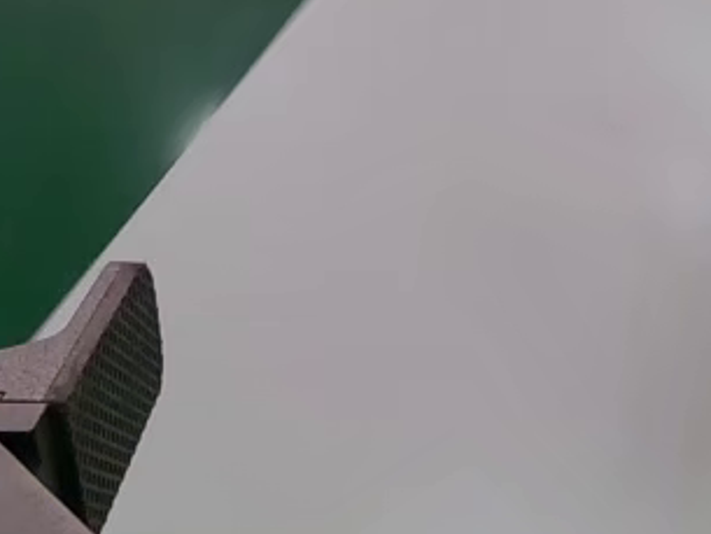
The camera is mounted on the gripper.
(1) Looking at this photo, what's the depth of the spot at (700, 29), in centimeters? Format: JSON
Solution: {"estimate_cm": 59}
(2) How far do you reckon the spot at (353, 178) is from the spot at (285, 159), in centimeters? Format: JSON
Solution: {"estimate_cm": 4}
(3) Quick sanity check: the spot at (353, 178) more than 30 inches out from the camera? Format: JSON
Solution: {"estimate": false}
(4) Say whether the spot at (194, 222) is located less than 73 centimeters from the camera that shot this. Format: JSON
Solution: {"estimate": true}
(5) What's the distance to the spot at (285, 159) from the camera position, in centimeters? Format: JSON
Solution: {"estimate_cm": 55}
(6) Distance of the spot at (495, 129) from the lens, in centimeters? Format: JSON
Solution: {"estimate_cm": 56}
